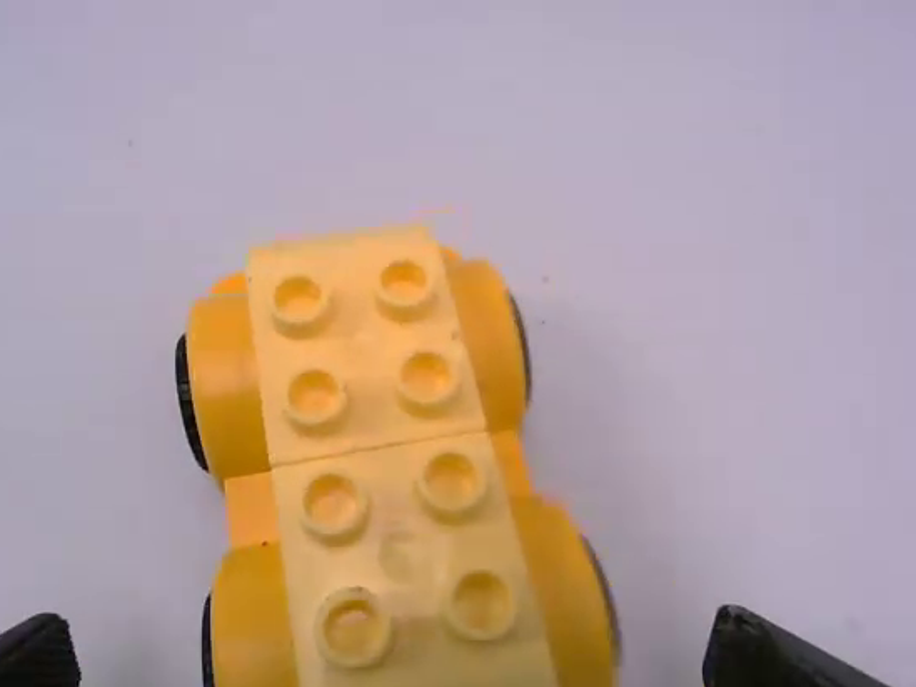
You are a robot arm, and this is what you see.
Distance from the fingertips to the yellow car located at [397, 552]: 0.018 metres.
